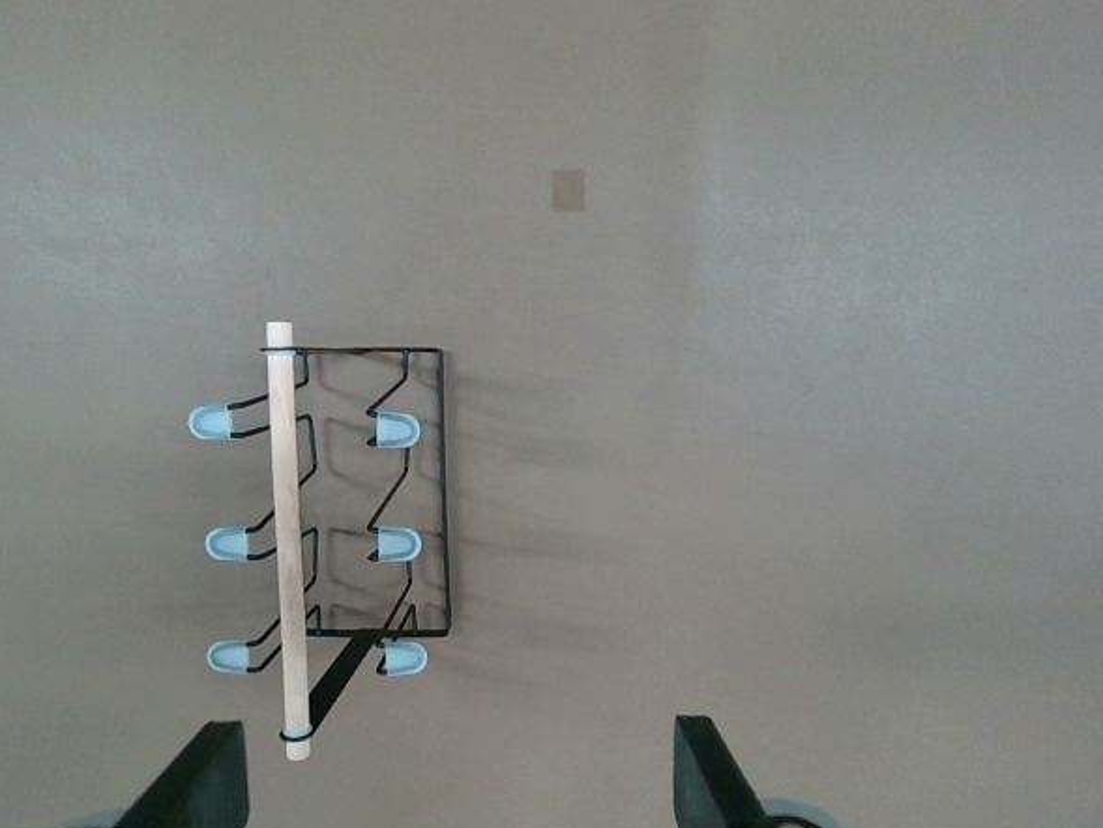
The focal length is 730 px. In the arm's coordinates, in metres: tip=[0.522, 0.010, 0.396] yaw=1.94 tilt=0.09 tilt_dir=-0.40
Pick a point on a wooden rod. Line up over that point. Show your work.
Wooden rod: at (289, 542)
Where the gripper would land: (530, 458)
Error right in the image ≈ -0.125 m
Error up in the image ≈ -0.017 m
Image right, in the arm's axes = (cos(yaw), sin(yaw)) = (cos(1.94), sin(1.94)) = (-0.361, 0.933)
Image up, in the arm's axes = (-sin(yaw), cos(yaw)) = (-0.933, -0.361)
Move = error right × image right + error up × image up = -0.125 × (-0.361, 0.933) + (-0.017) × (-0.933, -0.361) = (0.061, -0.110) m
Target = tip + move = (0.522, 0.010) + (0.061, -0.110) = (0.583, -0.100) m
Length of the move = √(0.061² + (-0.110)²) = 0.126 m
Lined up already (within 0.02 m)? 0.126 ≥ 0.02, so no
